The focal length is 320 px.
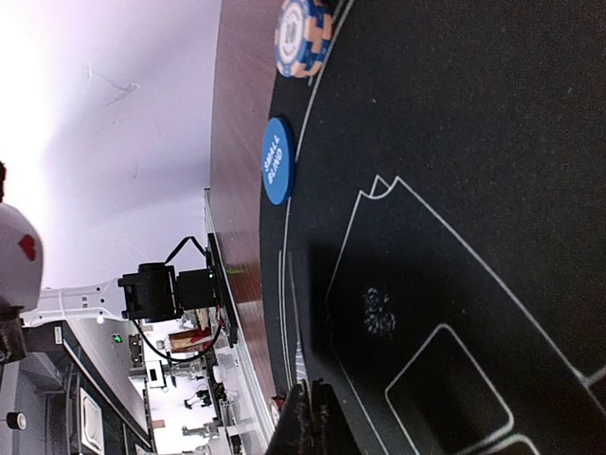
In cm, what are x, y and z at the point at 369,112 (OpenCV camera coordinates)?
(1.9, -3.5, 9.6)

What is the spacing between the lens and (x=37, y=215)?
0.50 m

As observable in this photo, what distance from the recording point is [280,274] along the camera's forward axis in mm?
197

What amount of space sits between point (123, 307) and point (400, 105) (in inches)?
17.73

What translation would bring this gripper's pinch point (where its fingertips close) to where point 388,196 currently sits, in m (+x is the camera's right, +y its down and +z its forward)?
(0.022, -0.063, 0.000)

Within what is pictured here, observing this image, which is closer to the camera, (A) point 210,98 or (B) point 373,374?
(B) point 373,374

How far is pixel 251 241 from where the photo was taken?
0.896 feet

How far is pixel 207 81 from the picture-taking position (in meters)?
0.48

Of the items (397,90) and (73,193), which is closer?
(397,90)

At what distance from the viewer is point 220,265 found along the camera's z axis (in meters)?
0.48

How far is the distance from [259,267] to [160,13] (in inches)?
16.86

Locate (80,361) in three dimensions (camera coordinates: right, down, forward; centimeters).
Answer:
(-348.0, 208.0, 375.0)

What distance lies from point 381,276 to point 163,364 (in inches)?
147.10

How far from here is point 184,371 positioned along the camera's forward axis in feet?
9.93

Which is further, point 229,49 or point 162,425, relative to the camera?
point 162,425

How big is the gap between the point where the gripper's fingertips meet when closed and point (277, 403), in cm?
14.6

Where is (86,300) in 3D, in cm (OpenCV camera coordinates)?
(-31.9, 10.9, 38.0)

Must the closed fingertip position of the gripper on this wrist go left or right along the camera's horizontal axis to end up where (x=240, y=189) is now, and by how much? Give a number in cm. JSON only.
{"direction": "left", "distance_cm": 6.4}

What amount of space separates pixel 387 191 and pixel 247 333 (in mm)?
303

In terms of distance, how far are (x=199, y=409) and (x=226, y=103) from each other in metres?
3.79

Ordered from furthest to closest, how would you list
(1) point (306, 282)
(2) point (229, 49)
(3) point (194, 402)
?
(3) point (194, 402) > (2) point (229, 49) > (1) point (306, 282)

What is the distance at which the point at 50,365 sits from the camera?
333.1 cm

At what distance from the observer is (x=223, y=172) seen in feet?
1.26

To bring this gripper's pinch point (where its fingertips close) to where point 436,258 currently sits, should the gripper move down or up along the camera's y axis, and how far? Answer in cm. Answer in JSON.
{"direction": "up", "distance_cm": 4.6}

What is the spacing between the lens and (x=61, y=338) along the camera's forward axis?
69.7 cm

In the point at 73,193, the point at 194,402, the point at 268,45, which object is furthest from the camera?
the point at 194,402
